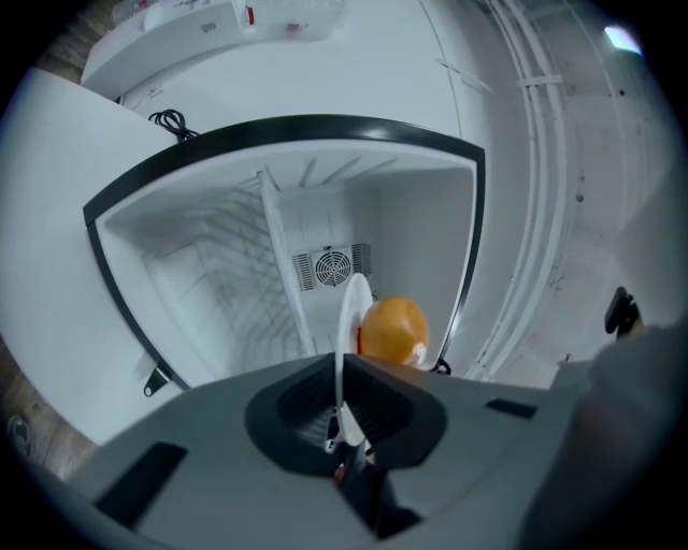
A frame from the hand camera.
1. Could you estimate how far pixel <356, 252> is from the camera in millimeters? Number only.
372
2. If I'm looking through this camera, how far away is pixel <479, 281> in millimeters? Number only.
1357
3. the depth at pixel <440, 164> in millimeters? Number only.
151
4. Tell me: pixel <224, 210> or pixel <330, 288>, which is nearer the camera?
pixel <224, 210>
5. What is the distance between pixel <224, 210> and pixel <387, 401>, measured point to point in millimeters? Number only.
356
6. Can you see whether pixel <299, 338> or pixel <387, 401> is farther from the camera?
pixel <299, 338>
